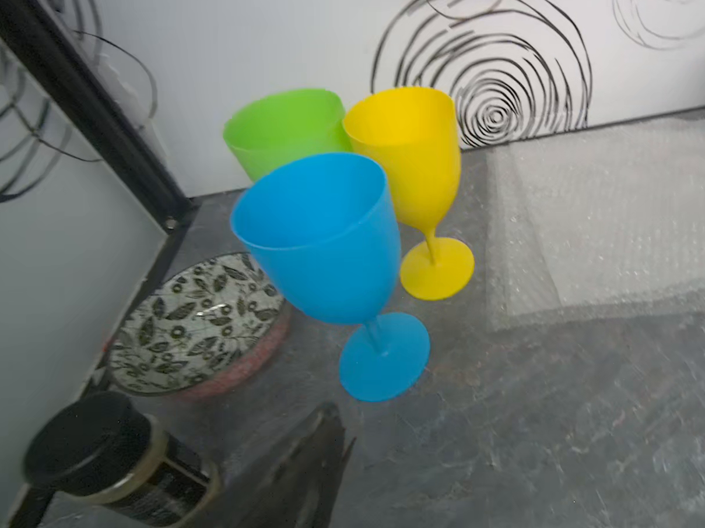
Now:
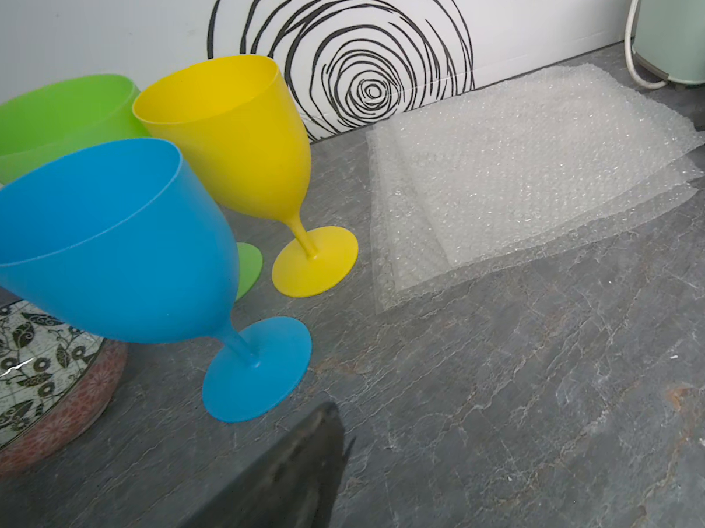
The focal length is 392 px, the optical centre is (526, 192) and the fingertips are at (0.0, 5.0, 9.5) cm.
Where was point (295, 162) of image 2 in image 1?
[449, 185]
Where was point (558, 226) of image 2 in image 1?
[667, 286]
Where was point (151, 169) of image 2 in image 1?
[363, 186]
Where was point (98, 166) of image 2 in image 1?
[318, 172]
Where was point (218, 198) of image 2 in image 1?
[396, 214]
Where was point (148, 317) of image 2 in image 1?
[337, 303]
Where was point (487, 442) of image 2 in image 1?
[583, 488]
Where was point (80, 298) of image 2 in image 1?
[302, 283]
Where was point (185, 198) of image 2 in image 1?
[384, 216]
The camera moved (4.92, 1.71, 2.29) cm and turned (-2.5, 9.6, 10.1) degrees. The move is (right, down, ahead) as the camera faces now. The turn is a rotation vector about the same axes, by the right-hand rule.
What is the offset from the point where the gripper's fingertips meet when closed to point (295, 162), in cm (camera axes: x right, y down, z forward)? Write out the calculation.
Match in image 1: (449, 185)
Lens distortion: small
Corrected for the turn = (449, 185) rotated by (2.5, -9.6, -10.1) degrees = (376, 187)
Shift in x = 376 - 295 = 81 px
Pixels from centre = 376 - 526 = -150 px
Depth = (focal length * move right - pixels from centre * move ahead) / shift = (392 * 4.92 - (-150) * 2.29) / 81 = (1928.64 - (-343.5)) / 81 = 2272.14 / 81 = 28.1 cm
Right of the camera = (x - centre x) * depth / focal length = (295 - 526) * 28.1 / 392 = -16.6 cm
Down from the camera = (y - centre y) * depth / focal length = (162 - 192) * 28.1 / 392 = -2.2 cm
Offset = (right, down, depth) - fingertips = (-16.6, -2.2, 28.1) - (0.0, 5.0, 9.5) = (-16.6, -7.2, 18.6) cm
If I closed now, would that point be between the fingertips? no
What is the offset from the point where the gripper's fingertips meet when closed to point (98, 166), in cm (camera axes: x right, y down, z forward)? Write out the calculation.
Match in image 1: (318, 172)
Lens distortion: small
Corrected for the turn = (318, 172) rotated by (2.5, -9.6, -10.1) degrees = (223, 199)
Shift in x = 223 - 98 = 125 px
Pixels from centre = 223 - 526 = -303 px
Depth = (focal length * move right - pixels from centre * move ahead) / shift = (392 * 4.92 - (-303) * 2.29) / 125 = (1928.64 - (-693.87)) / 125 = 2622.51 / 125 = 21.0 cm
Right of the camera = (x - centre x) * depth / focal length = (98 - 526) * 21.0 / 392 = -22.9 cm
Down from the camera = (y - centre y) * depth / focal length = (166 - 192) * 21.0 / 392 = -1.4 cm
Offset = (right, down, depth) - fingertips = (-22.9, -1.4, 21.0) - (0.0, 5.0, 9.5) = (-22.9, -6.4, 11.5) cm
If I closed now, would that point be between the fingertips? no
